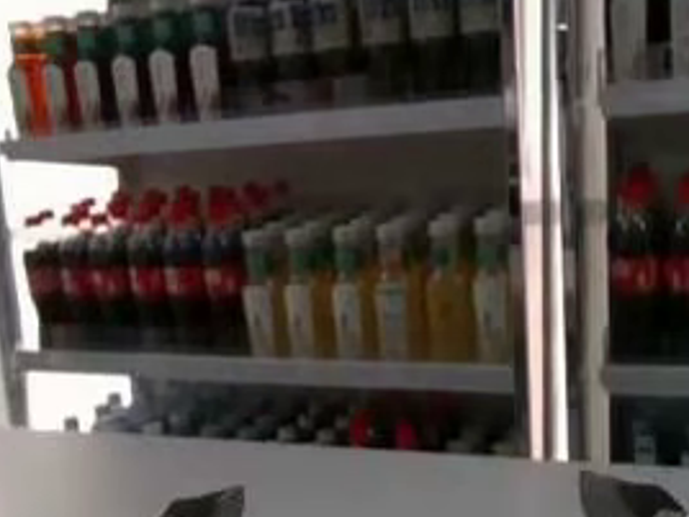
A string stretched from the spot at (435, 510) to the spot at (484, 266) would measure 25 inches.
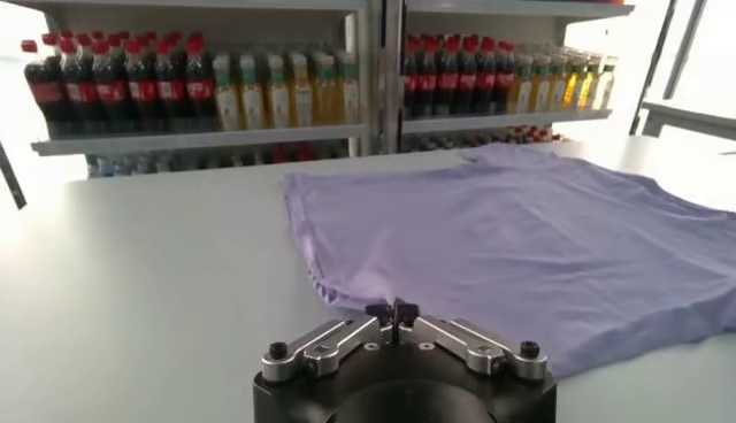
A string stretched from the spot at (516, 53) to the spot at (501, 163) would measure 34 inches.
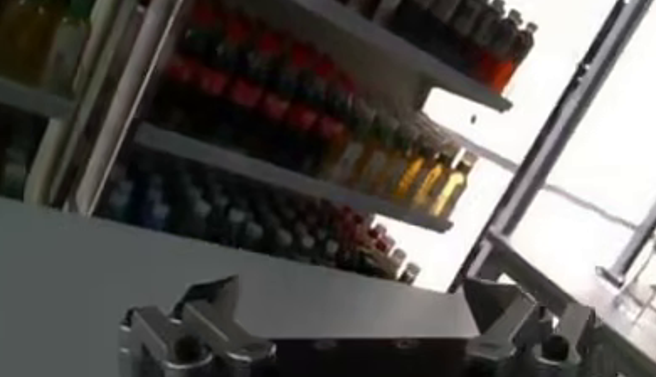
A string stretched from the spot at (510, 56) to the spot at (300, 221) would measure 26 inches.
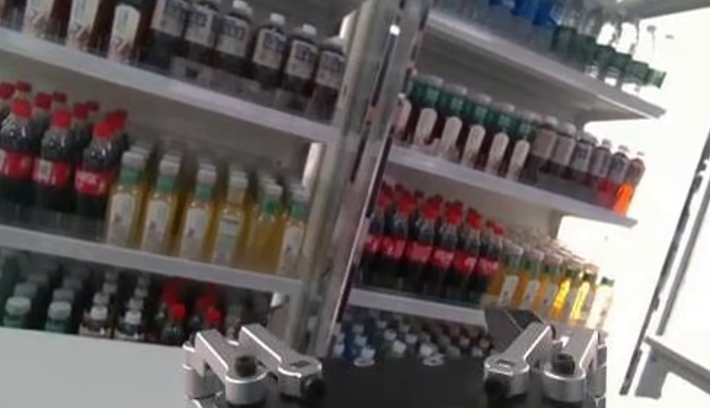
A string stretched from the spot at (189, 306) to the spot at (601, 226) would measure 53 inches.
